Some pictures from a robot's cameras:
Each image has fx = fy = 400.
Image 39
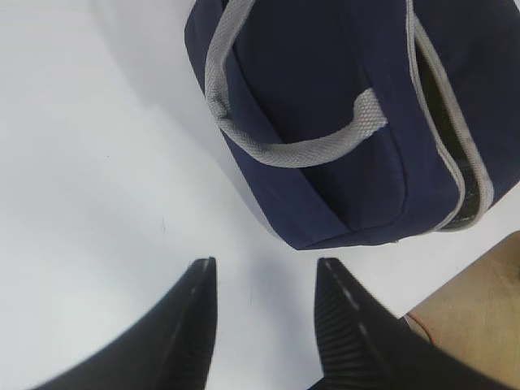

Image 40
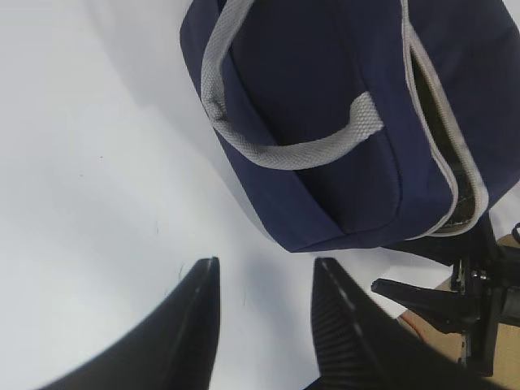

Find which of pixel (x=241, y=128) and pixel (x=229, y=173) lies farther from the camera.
pixel (x=229, y=173)

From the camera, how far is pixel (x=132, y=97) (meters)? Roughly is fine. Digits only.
0.38

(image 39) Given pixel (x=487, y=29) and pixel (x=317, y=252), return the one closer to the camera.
pixel (x=487, y=29)

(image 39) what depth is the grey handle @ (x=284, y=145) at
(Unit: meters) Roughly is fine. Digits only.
0.25

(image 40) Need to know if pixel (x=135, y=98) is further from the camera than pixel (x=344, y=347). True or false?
True

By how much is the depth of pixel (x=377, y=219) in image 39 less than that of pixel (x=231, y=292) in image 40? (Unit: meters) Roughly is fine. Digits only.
0.14

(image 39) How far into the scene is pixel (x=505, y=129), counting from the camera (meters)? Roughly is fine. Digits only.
0.25

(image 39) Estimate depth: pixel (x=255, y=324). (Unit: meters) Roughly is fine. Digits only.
0.39

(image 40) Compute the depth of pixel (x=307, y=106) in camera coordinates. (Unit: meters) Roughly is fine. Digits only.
0.25

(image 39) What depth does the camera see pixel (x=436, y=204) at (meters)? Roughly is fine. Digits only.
0.23

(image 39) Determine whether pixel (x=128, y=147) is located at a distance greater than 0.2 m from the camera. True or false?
True

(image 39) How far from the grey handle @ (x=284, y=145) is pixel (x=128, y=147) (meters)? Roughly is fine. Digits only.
0.19

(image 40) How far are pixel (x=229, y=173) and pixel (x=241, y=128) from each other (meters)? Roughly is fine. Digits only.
0.12

